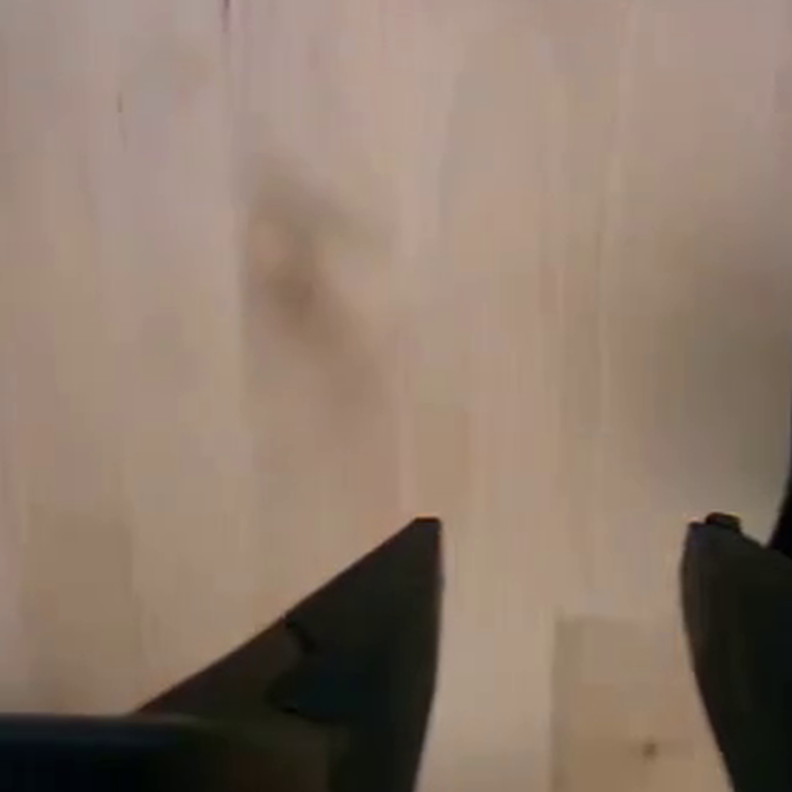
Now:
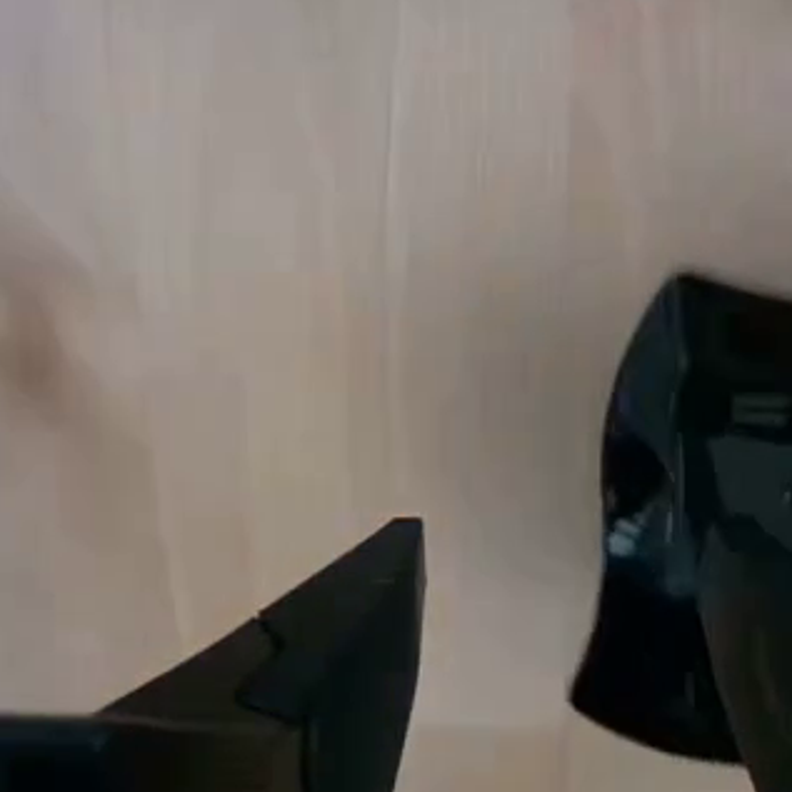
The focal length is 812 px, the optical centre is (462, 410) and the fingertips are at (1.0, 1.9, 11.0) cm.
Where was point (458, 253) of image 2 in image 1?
[671, 206]
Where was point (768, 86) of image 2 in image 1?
out of view
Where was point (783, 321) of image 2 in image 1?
out of view
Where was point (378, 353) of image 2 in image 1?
[593, 293]
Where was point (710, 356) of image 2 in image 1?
out of view
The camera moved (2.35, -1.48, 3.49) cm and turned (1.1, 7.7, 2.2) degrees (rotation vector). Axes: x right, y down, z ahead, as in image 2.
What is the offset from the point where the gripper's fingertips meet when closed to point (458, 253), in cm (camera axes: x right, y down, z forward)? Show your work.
Match in image 1: (671, 206)
Lens distortion: small
Without the rotation = (671, 206) rotated by (-1.1, -7.7, -2.2) degrees = (550, 222)
Shift in x = 550 − 458 = 92 px
Pixels from centre = 550 − 462 = 88 px
Depth = (focal length × move right − pixels from centre × move ahead) / shift = (812 × 2.35 − 88 × 3.49) / 92 = (1908.2 − 307.12) / 92 = 1601.08 / 92 = 17.4 cm
Right of the camera = (x − centre x) × depth / focal length = (458 − 462) × 17.4 / 812 = -0.1 cm
Down from the camera = (y − centre y) × depth / focal length = (253 − 410) × 17.4 / 812 = -3.4 cm
From the fingertips = (right, down, depth) − fingertips = (-0.1, -3.4, 17.4) − (1.0, 1.9, 11.0) = (-1.1, -5.3, 6.4) cm
Would closing now pinch that exact spot? no
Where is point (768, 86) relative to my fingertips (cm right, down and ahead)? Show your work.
Match in image 1: out of view, so can't triangulate
Depth ≈ 16.2 cm
Right of the camera = (x − centre x) × depth / focal length = (768 − 462) × 16.2 / 812 = 6.1 cm
Down from the camera = (y − centre y) × depth / focal length = (86 − 410) × 16.2 / 812 = -6.5 cm
From the fingertips = (right, down, depth) − fingertips = (6.1, -6.5, 16.2) − (1.0, 1.9, 11.0) = (5.1, -8.4, 5.2) cm
Would closing now pinch that exact spot? no
